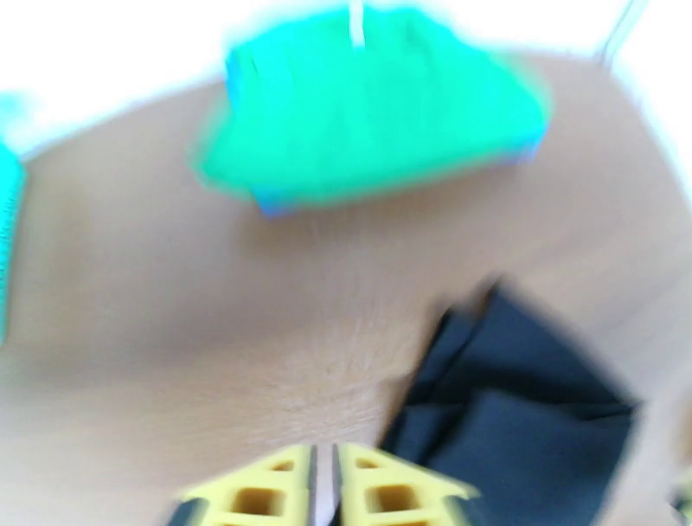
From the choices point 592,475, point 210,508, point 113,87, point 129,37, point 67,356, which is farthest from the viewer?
point 113,87

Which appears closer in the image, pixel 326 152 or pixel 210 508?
pixel 210 508

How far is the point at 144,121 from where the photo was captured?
284 mm

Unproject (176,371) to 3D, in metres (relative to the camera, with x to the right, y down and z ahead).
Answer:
(-0.103, 0.066, 0.218)

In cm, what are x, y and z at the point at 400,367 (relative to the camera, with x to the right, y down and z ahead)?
(4.3, 6.0, 22.3)

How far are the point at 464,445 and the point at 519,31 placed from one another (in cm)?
50.6

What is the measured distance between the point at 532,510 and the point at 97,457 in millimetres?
308

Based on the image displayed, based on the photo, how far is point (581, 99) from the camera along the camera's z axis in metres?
0.32

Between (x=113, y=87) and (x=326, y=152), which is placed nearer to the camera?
(x=326, y=152)

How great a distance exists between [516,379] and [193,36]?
1.347 feet

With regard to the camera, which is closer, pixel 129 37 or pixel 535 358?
pixel 535 358

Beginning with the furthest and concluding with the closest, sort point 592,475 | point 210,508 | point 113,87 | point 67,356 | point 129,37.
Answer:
point 113,87
point 129,37
point 67,356
point 592,475
point 210,508

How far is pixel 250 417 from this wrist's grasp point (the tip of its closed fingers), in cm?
13.8

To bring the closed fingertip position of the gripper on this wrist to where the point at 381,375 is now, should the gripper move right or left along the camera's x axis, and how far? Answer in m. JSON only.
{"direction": "right", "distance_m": 0.028}

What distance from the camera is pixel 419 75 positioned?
0.22 m

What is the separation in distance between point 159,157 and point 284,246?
5.50 inches

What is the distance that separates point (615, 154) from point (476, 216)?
0.23 meters

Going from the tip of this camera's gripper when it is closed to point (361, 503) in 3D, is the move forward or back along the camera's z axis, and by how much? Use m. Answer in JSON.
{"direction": "back", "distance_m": 0.030}

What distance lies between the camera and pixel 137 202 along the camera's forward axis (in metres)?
0.26

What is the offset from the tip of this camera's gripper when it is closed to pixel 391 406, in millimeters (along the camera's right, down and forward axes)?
(35, 36, 125)

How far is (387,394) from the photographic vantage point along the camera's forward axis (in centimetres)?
21.8

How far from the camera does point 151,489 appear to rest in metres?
0.19

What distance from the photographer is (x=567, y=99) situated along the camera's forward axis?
12.35 inches

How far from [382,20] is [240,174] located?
0.608 feet

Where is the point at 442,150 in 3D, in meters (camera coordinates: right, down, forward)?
(0.071, -0.078, 0.218)

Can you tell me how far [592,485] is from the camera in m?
0.17

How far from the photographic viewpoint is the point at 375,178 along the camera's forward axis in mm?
218
